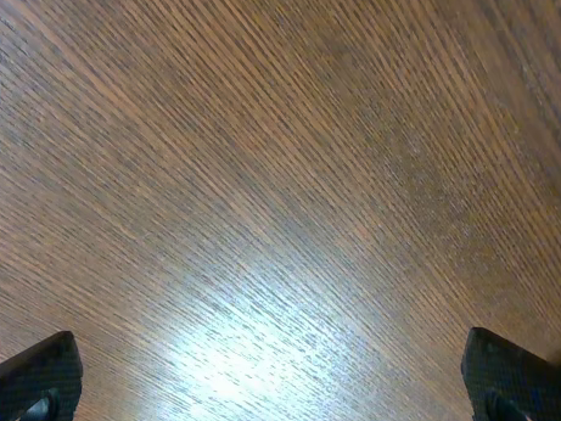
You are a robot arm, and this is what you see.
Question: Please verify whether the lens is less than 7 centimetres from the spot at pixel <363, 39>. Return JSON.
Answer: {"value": false}

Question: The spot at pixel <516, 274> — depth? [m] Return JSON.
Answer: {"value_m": 0.180}

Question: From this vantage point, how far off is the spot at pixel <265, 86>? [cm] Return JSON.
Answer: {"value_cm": 13.0}

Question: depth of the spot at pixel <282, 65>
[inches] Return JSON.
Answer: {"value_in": 5.0}

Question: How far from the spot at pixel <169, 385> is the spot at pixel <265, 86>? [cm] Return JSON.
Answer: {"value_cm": 14.2}

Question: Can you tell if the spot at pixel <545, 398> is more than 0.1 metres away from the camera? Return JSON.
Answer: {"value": false}

